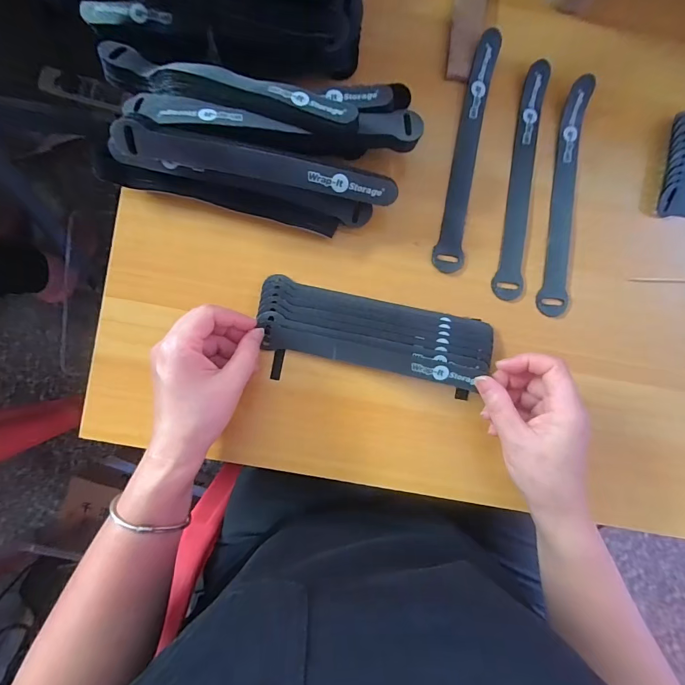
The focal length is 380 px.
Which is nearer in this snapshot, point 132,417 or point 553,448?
point 553,448

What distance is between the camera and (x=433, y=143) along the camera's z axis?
34.0 centimetres

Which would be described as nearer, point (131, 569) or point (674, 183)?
point (131, 569)

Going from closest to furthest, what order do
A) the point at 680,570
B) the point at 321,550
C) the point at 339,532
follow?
the point at 321,550, the point at 339,532, the point at 680,570

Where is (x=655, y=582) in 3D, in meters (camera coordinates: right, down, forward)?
(0.781, 0.599, 0.935)

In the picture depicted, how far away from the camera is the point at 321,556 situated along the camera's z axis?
24.6 cm

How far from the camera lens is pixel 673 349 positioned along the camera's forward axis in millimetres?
343

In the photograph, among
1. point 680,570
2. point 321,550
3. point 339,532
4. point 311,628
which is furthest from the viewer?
point 680,570

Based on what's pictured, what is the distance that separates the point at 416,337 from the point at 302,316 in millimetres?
99

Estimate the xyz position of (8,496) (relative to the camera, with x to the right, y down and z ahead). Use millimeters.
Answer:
(-732, 337, 821)

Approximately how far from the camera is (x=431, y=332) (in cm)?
32.4

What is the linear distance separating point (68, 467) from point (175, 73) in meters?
0.863

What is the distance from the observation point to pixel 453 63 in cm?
33.6

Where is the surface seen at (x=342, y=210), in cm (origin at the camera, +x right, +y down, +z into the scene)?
(0.0, -11.0, 31.2)

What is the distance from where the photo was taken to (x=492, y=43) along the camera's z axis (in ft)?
1.074

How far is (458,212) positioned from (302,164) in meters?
0.143

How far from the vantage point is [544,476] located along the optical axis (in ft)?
0.887

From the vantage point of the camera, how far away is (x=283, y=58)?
31.1 centimetres

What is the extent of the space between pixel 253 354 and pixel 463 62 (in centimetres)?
31.6

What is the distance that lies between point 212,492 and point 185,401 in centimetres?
25.7

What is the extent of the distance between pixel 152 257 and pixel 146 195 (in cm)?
5.3

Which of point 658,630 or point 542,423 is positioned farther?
point 658,630

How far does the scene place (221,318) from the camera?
0.930ft
